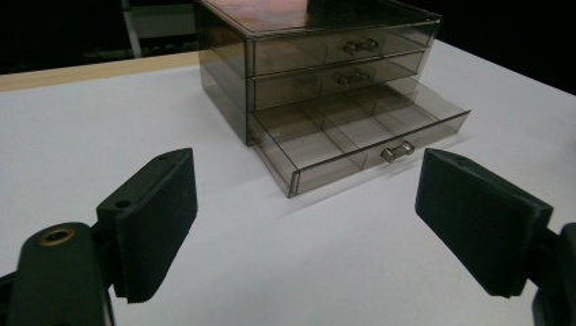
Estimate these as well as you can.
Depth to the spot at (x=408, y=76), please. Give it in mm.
355 millimeters, roughly.
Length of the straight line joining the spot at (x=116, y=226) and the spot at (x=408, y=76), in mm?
Looks like 364 millimeters.
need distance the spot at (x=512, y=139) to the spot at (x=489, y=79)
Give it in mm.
177 millimeters
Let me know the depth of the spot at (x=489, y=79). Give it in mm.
470 millimeters from the camera.
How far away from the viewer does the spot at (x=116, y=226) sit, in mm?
About 65 millimeters.
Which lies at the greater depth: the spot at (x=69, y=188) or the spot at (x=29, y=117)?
The spot at (x=29, y=117), by depth.
